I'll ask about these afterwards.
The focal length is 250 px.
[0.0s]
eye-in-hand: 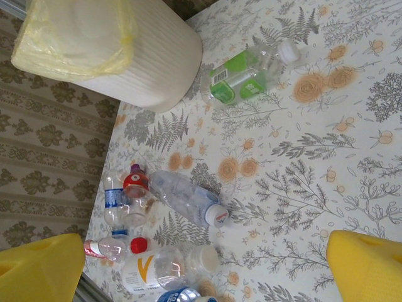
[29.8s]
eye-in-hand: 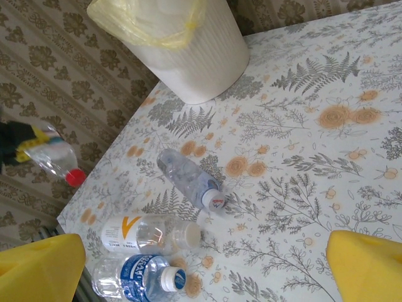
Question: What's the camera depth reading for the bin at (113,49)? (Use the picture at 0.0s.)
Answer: 16.0 in or so.

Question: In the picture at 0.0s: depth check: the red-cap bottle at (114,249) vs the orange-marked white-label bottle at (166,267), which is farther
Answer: The red-cap bottle is more distant.

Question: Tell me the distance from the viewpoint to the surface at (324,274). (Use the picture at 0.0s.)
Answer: Approximately 10.6 in.

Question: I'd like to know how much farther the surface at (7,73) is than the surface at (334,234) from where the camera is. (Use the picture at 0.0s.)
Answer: Approximately 22.4 in.

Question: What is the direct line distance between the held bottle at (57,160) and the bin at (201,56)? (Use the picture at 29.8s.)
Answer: approx 13.7 in

